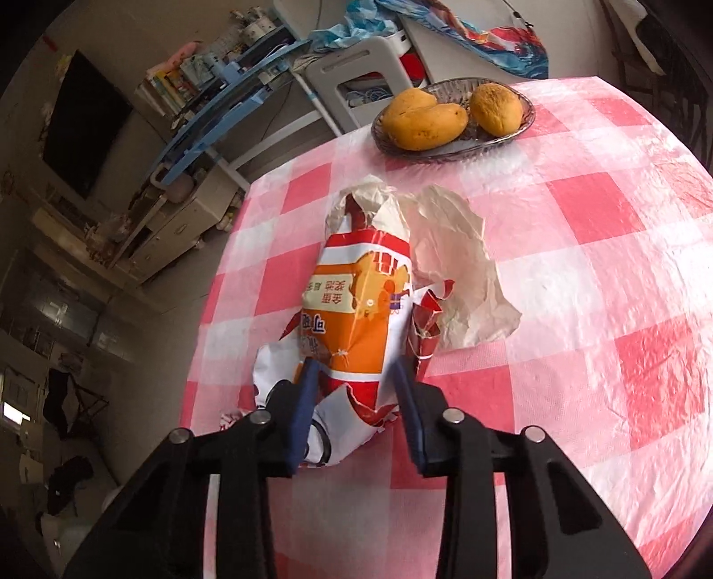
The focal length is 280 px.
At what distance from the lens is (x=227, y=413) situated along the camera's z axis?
0.166 metres

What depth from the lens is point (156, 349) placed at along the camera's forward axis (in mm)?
1300

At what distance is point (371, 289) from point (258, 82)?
89.3 centimetres

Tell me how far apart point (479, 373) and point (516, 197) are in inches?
4.32

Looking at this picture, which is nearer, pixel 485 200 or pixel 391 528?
pixel 391 528

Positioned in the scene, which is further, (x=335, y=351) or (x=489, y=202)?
(x=489, y=202)

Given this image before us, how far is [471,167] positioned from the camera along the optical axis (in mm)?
168

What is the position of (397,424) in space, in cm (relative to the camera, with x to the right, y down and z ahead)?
(1.9, 5.7, 11.6)

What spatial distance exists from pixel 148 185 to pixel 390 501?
178.3cm

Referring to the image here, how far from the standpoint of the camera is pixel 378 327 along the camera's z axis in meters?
0.102

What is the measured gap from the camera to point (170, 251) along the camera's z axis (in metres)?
1.477

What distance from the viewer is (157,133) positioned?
106.7cm

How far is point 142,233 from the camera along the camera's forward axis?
1.411 meters

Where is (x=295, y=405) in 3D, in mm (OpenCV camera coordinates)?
(-20, 34, 82)

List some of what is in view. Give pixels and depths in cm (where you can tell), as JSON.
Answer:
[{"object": "dark dish", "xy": [526, 125], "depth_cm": 14.3}, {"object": "crumpled white paper", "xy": [455, 267]}, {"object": "red-checked table", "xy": [624, 276]}]

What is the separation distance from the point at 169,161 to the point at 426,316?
1.238 m

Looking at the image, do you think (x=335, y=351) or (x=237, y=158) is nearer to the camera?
(x=335, y=351)

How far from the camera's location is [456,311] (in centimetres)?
11.3
